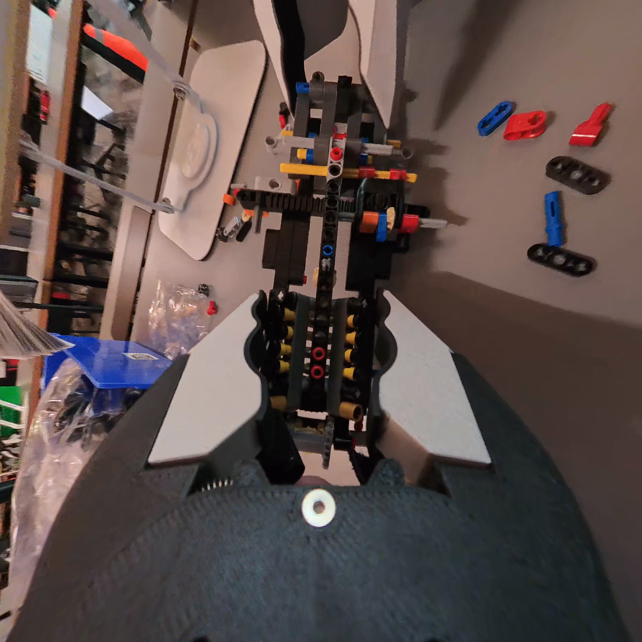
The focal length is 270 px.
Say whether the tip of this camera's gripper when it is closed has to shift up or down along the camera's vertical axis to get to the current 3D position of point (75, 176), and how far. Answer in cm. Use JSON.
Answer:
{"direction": "up", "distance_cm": 11.7}

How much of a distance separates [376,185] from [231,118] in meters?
0.242

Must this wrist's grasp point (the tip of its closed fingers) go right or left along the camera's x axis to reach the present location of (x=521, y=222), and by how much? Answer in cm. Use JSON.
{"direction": "right", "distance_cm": 9.5}

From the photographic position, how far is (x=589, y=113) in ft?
0.377

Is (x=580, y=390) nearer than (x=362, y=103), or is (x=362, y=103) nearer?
(x=580, y=390)

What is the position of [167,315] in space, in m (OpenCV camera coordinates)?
(-0.199, -0.007, 0.348)

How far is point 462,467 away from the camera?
59 millimetres

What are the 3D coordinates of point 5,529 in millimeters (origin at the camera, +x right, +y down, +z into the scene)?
(-2754, 1819, 2354)

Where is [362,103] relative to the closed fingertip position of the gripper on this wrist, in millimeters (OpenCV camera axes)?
(24, -111, 5)

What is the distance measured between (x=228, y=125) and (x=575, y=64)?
0.943 feet

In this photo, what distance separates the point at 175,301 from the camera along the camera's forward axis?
33.8cm

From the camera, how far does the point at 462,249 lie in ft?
0.473

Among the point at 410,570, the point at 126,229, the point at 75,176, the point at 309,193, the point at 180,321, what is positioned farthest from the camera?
the point at 126,229

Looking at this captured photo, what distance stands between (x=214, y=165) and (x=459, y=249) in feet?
0.936

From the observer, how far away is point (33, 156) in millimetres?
214

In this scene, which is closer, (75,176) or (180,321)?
(75,176)

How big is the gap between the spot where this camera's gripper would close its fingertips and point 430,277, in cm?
6.3

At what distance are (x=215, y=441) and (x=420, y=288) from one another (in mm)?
134

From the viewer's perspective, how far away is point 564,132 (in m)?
0.120

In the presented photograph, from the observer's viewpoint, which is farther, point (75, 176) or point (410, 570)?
point (75, 176)

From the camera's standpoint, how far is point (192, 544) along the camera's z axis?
0.045m

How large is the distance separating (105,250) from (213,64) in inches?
73.92

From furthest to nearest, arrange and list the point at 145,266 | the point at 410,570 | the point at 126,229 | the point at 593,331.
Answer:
the point at 126,229, the point at 145,266, the point at 593,331, the point at 410,570

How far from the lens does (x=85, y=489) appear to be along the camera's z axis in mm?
56

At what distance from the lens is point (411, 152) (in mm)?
156

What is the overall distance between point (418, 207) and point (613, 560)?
0.170 metres

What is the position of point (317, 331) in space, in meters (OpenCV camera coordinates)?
(-0.002, 0.005, 0.122)
